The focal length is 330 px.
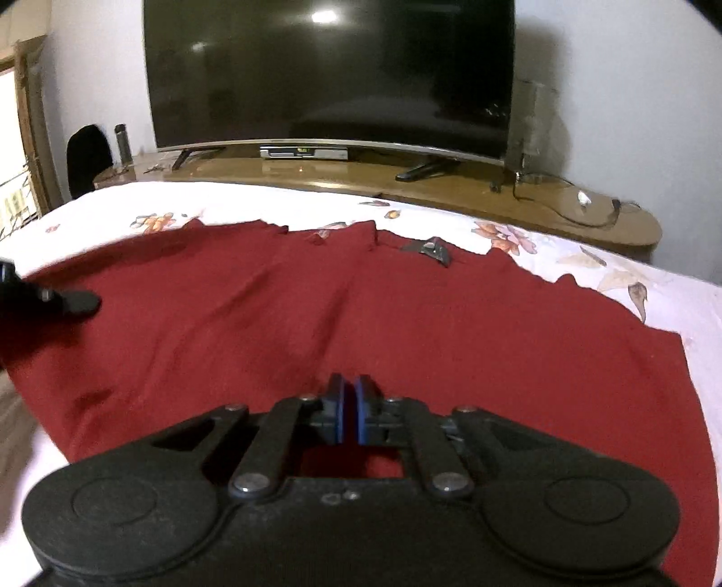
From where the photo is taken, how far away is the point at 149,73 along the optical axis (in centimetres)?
80.1

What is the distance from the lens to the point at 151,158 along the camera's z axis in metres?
1.158

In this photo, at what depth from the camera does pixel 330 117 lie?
0.742 metres

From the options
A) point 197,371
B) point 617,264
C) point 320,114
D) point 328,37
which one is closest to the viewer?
point 197,371

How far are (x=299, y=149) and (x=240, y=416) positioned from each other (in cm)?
89.2

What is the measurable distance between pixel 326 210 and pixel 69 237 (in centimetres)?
36.5

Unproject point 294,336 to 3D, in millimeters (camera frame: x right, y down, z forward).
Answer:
(-28, 14, 162)

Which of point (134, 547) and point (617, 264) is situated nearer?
point (134, 547)

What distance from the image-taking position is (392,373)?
147 mm

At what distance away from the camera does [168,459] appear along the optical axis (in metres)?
0.058

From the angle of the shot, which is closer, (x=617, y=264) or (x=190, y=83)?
(x=617, y=264)

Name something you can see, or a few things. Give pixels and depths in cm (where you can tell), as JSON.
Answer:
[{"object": "white floral bedsheet", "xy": [654, 307]}, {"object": "red knitted garment", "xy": [316, 316], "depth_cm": 17.2}, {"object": "wooden cabinet", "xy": [451, 190], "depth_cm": 66.1}, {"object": "large dark TV", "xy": [330, 77], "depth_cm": 67.4}, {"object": "set-top box", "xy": [305, 152], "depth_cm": 84.0}]

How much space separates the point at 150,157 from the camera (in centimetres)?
117.3

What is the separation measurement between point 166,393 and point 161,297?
0.079 metres

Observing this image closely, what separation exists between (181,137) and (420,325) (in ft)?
3.714

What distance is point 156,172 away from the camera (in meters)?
0.966

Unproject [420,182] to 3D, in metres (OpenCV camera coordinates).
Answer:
(0.151, -0.275, 0.689)

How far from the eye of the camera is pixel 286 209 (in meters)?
0.360
